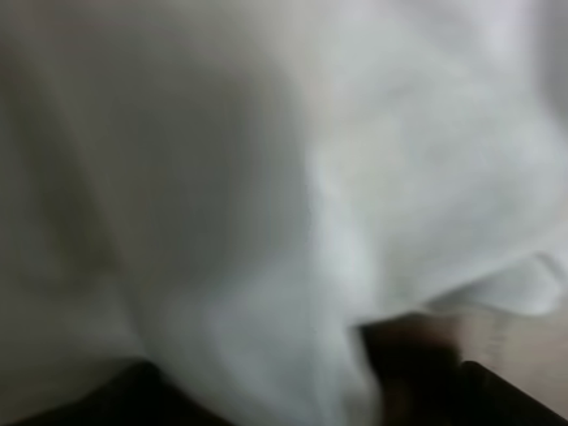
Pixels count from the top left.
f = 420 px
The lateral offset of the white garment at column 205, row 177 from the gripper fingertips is 0.8 inches to the left.
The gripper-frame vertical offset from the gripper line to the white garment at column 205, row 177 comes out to 1.7 inches up.
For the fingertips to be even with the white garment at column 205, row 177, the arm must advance 0.6 inches.
